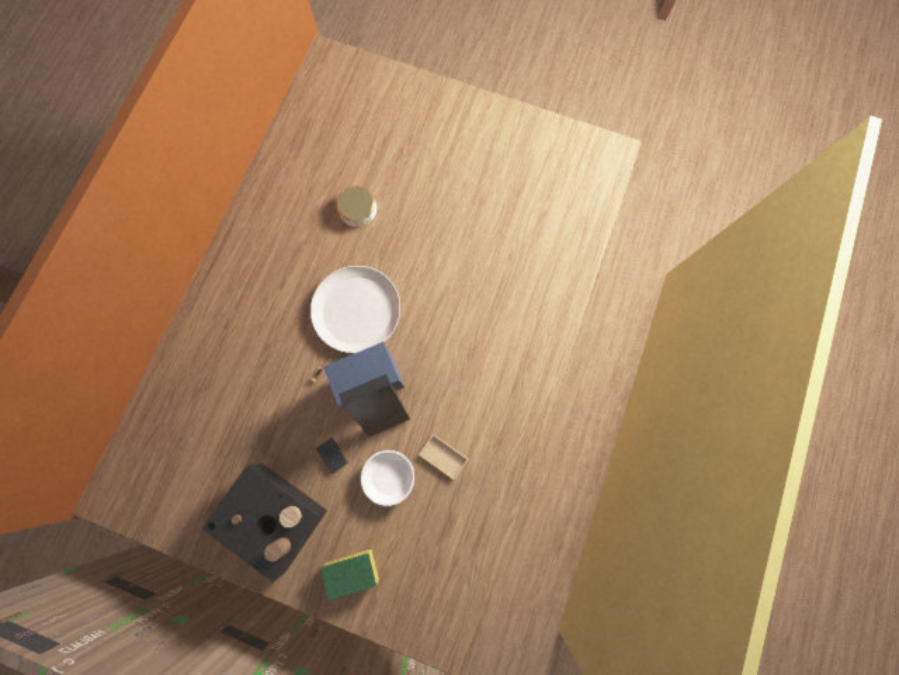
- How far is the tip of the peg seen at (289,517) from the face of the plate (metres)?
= 0.014
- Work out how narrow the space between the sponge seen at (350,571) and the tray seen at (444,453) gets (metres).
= 0.201
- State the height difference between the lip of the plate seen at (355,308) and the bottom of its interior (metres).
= 0.020
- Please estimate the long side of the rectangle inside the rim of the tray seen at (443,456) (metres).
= 0.083
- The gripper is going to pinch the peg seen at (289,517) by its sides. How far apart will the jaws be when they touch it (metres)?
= 0.035
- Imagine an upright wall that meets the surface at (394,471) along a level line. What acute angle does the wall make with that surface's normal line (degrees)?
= 0
